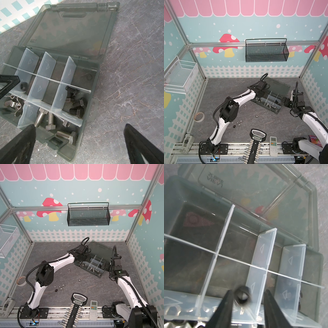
What is the fingertip distance to the blurred black nut at [242, 296] (millimetres)? approx. 61 millimeters
